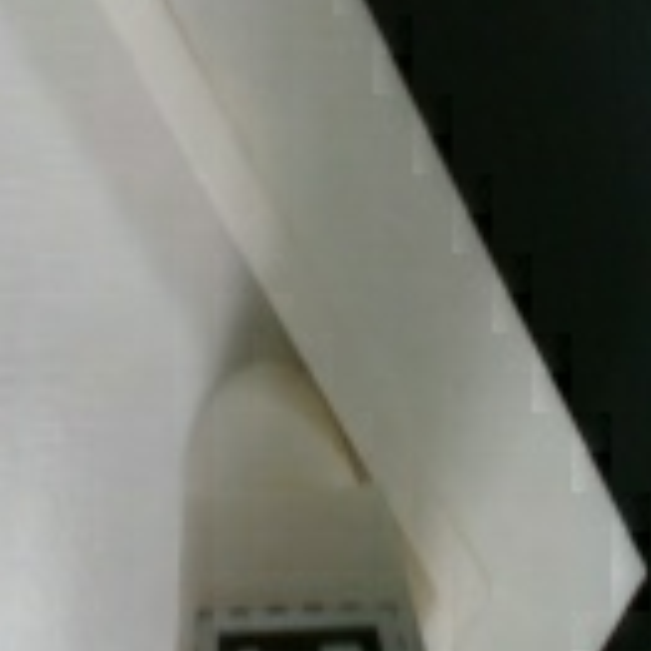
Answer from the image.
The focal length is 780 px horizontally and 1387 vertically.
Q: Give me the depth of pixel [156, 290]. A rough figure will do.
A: about 143 millimetres
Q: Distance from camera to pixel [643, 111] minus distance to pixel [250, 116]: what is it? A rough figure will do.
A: about 43 millimetres
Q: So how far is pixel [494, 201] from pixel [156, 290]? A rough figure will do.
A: about 65 millimetres
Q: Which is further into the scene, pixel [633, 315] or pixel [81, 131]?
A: pixel [633, 315]
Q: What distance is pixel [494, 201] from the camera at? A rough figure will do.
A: about 155 millimetres
